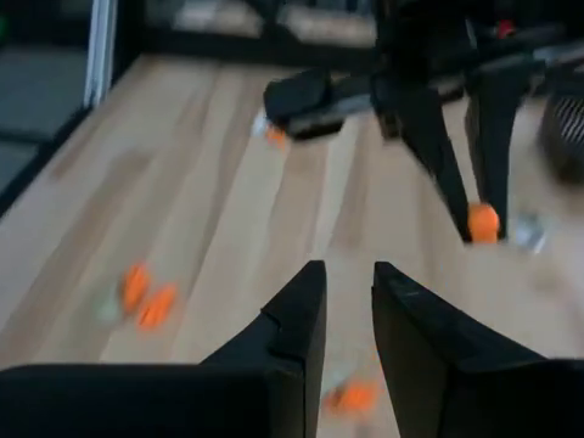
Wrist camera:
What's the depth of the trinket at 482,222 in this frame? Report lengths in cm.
18.1

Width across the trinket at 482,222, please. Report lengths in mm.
14

